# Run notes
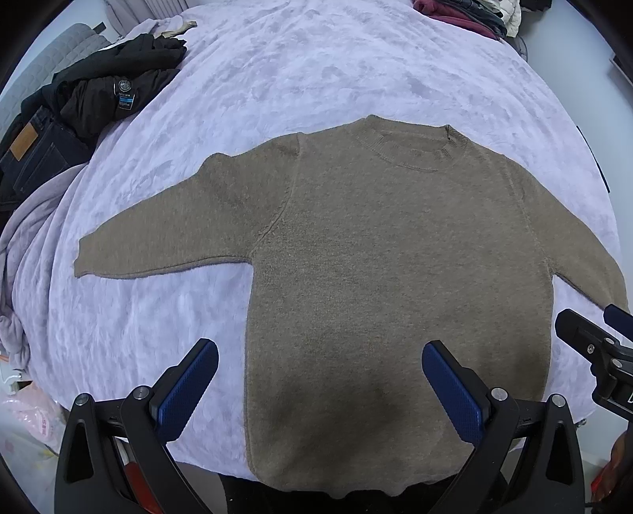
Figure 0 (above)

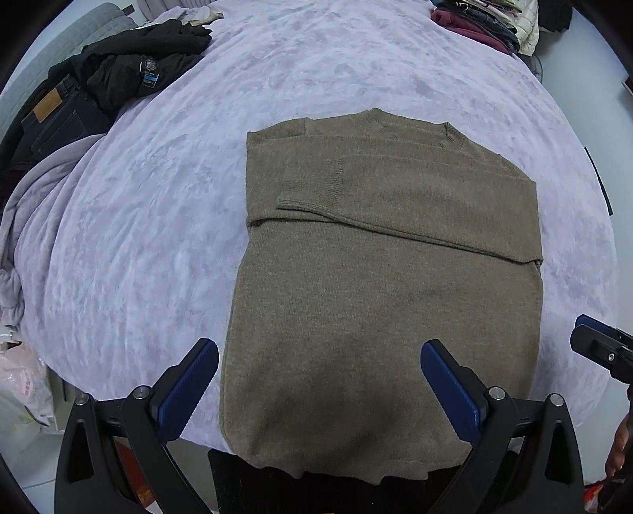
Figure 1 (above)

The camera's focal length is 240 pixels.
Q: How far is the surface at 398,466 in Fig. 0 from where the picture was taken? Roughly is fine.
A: 0.19m.
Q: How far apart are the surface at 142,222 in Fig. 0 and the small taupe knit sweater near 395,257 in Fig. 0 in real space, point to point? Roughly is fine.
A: 0.38m.
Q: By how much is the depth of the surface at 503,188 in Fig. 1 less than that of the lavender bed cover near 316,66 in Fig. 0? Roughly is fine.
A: 0.08m.
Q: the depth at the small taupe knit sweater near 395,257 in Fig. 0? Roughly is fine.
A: 0.26m.
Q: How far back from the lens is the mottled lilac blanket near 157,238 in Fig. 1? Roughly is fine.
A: 0.31m.
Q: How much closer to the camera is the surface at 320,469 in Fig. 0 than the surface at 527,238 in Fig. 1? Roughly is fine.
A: 0.06m.
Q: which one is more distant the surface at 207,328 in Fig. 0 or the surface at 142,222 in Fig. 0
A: The surface at 142,222 in Fig. 0.
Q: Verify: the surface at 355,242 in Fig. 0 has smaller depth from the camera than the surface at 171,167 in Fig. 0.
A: Yes.
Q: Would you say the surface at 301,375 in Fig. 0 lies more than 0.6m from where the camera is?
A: No.
